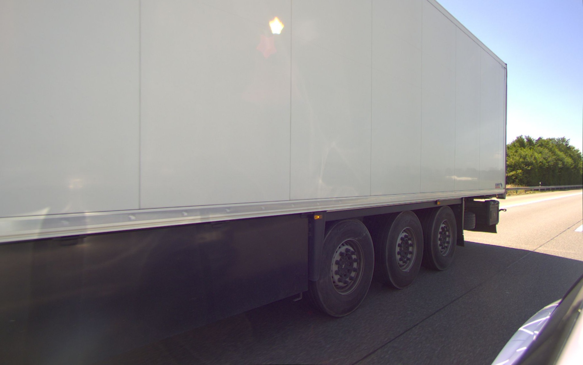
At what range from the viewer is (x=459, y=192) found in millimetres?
4967

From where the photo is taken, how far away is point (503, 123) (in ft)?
22.0

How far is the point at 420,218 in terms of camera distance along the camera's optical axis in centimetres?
541

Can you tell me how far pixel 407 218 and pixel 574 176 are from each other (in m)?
92.4

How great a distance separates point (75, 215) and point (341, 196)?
7.37 ft

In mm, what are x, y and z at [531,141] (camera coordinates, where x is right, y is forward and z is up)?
(44971, 55506, 6645)

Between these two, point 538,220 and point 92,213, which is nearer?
point 92,213

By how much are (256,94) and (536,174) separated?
5748cm

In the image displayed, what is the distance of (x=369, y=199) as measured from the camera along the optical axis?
10.8 feet

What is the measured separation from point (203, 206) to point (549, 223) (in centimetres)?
1284

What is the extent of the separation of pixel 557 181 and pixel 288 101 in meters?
73.3

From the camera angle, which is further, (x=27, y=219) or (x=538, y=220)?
(x=538, y=220)

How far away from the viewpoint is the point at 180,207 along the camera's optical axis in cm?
191

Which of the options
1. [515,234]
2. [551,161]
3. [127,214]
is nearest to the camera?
[127,214]

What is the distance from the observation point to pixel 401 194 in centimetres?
370

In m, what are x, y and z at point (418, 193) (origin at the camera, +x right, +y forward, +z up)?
(1.78, 4.09, -0.19)

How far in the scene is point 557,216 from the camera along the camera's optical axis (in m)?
12.1

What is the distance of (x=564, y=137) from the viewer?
66149mm

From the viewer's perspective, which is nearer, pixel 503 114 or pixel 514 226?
pixel 503 114

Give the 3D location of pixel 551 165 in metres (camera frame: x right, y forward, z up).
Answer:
(44.81, 51.22, 2.15)

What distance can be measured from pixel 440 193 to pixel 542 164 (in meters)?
57.5

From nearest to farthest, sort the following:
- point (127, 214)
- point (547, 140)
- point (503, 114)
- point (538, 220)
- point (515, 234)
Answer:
point (127, 214), point (503, 114), point (515, 234), point (538, 220), point (547, 140)

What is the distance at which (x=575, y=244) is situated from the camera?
693 cm
